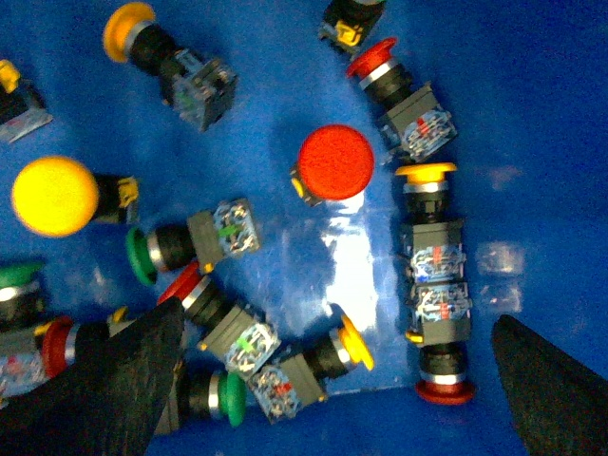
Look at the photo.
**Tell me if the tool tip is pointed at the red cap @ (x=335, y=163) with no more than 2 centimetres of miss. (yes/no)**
Yes.

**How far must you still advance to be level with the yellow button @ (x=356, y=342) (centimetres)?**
8.8 centimetres.

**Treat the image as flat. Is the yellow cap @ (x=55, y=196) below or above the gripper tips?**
Above.

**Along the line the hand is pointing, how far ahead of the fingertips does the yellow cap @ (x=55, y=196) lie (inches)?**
3.4 inches.

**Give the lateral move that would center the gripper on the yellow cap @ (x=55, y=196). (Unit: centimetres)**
12.6 centimetres to the left.

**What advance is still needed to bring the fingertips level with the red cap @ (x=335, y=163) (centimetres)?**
10.3 centimetres.

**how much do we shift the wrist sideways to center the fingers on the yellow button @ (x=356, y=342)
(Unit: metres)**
0.023 metres to the right.

